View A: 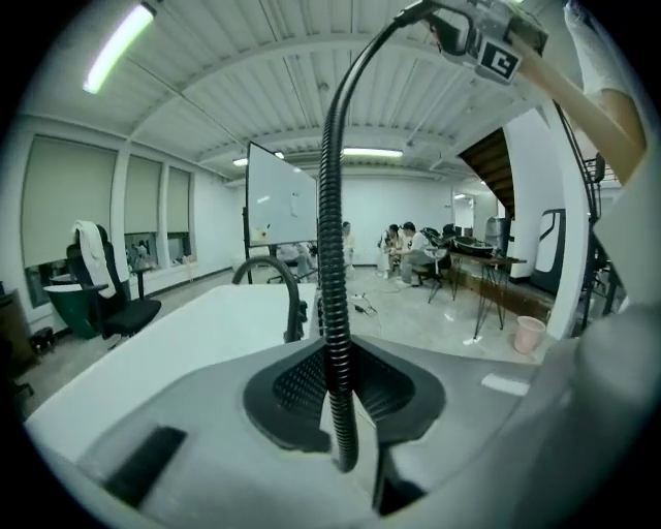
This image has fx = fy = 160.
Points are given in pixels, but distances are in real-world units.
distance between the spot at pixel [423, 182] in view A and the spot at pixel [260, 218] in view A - 4.6 meters
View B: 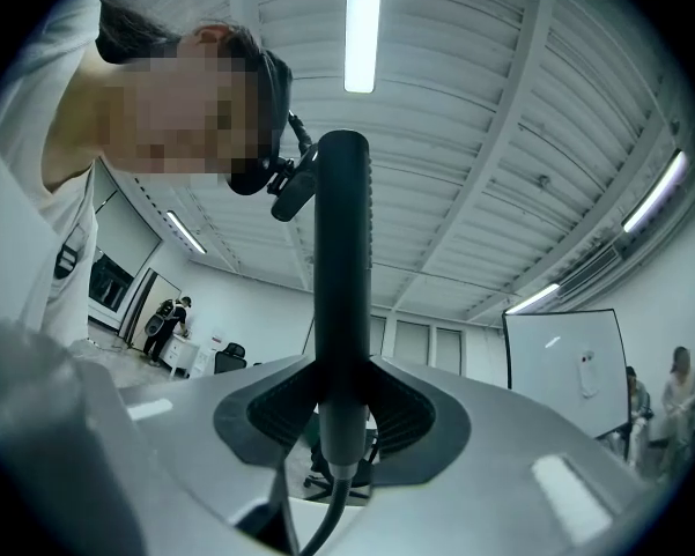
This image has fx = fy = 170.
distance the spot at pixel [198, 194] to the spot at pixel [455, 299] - 5.0 meters
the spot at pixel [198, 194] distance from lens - 2.1 meters
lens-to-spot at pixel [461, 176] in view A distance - 3.3 meters
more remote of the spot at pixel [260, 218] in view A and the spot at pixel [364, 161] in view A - the spot at pixel [364, 161] in view A
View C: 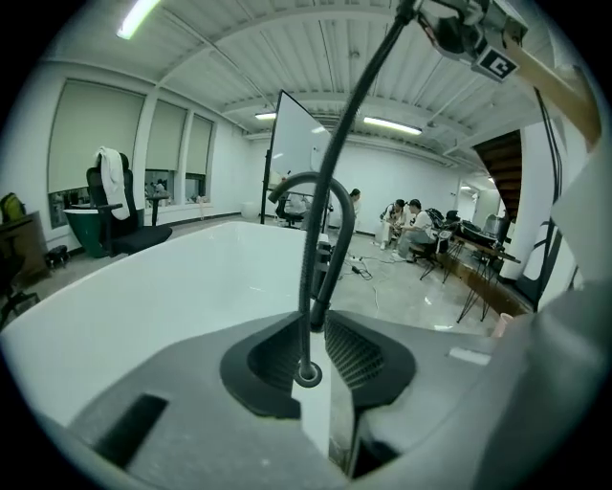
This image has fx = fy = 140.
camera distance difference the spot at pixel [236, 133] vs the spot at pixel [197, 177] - 0.5 meters
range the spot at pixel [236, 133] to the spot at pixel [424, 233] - 5.3 meters
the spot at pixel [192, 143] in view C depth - 2.4 meters
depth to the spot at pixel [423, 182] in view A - 3.9 meters
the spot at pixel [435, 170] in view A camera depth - 3.4 meters
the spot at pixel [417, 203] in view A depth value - 4.0 meters
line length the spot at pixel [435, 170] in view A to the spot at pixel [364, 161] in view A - 1.9 meters
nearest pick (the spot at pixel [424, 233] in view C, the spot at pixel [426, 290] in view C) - the spot at pixel [426, 290] in view C
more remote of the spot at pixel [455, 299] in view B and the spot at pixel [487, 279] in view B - the spot at pixel [455, 299] in view B
